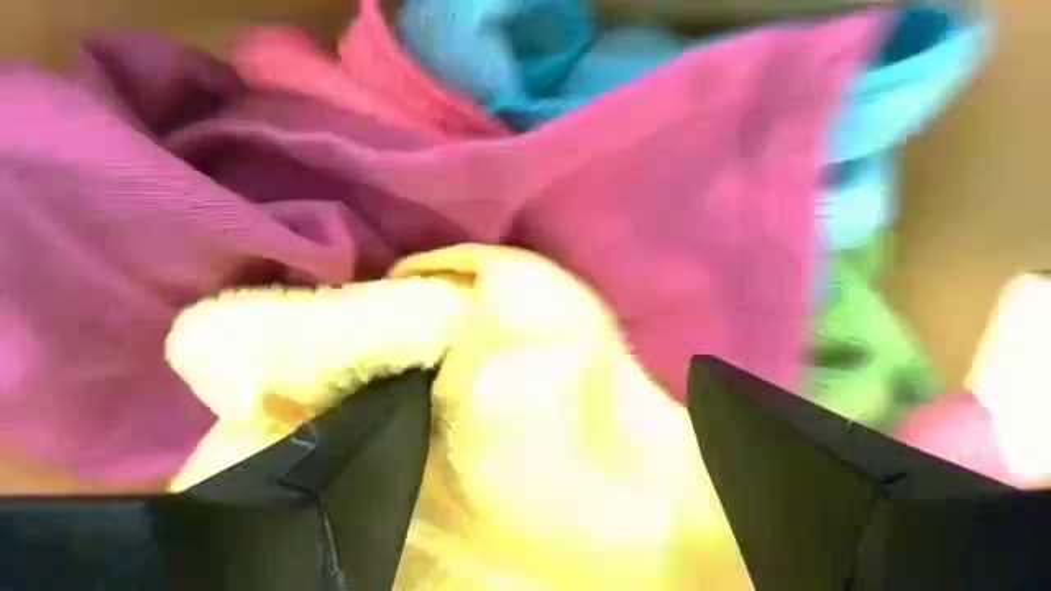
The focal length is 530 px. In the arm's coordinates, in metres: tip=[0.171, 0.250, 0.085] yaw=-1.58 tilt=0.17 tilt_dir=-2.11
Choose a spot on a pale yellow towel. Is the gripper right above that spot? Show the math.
Pale yellow towel: at (478, 312)
Going straight down, the gripper lands at: (577, 386)
Offset right in the image: about -0.020 m
Offset up in the image: about 0.018 m
Image right, in the arm's axes = (cos(yaw), sin(yaw)) = (cos(-1.58), sin(-1.58)) = (-0.009, -1.000)
Image up, in the arm's axes = (-sin(yaw), cos(yaw)) = (1.000, -0.009)
Move = offset right * image right + offset up * image up = -0.020 * (-0.009, -1.000) + 0.018 * (1.000, -0.009) = (0.018, 0.020) m
Goal = tip + move = (0.171, 0.250) + (0.018, 0.020) = (0.189, 0.270) m
Distance to move = sqrt(0.018^2 + 0.020^2) = 0.027 m
Lined up (within 0.02 m)? 0.027 >= 0.02, so no
